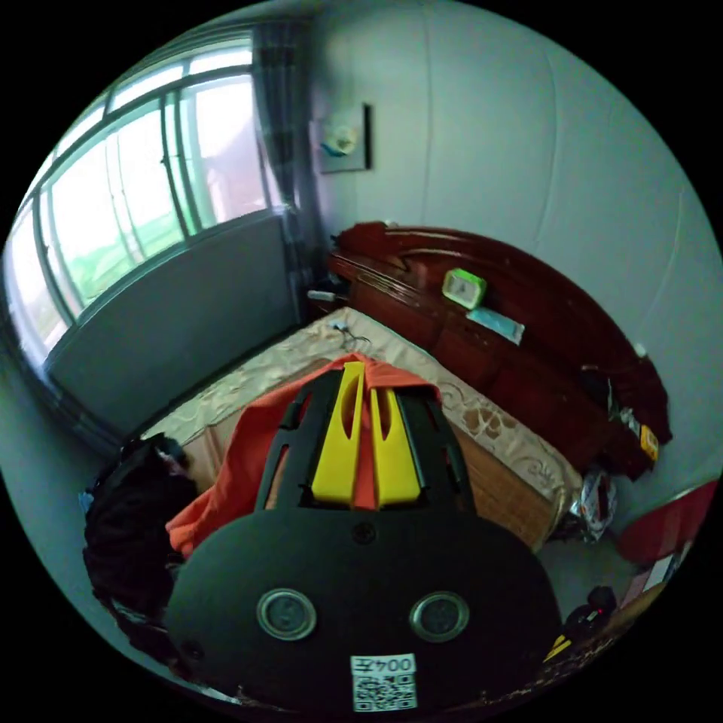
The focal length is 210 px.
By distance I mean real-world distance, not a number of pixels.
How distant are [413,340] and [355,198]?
1.38 metres

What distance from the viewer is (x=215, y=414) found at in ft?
4.00

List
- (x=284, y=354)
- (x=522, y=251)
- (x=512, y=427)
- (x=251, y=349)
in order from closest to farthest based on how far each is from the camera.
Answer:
(x=522, y=251) → (x=512, y=427) → (x=284, y=354) → (x=251, y=349)

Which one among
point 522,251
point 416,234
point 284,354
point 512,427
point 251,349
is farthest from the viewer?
point 251,349

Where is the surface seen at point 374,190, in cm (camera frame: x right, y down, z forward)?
(9.0, -142.0, 134.3)

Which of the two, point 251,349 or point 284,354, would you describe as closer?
point 284,354

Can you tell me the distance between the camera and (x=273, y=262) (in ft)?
6.58

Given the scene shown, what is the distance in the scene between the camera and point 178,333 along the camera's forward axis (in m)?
1.61

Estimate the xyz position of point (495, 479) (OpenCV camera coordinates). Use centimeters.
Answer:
(71.9, 60.3, 92.3)

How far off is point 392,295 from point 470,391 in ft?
2.85

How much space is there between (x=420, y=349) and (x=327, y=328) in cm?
79.2

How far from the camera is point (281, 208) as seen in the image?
5.703 feet

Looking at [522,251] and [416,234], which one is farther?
[416,234]

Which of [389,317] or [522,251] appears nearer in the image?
[522,251]

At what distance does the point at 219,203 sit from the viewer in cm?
140.9

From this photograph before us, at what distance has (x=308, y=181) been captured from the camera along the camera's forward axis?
5.531 ft

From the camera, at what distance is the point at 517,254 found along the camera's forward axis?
33.08 inches

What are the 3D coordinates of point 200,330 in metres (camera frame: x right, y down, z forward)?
(-1.661, -0.385, 1.772)

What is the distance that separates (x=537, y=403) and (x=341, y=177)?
2.33 m

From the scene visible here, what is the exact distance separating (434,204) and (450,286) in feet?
1.88

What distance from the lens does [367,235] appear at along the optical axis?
1603 mm

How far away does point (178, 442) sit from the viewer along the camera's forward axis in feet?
3.46

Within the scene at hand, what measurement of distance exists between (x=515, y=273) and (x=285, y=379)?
5.173 feet
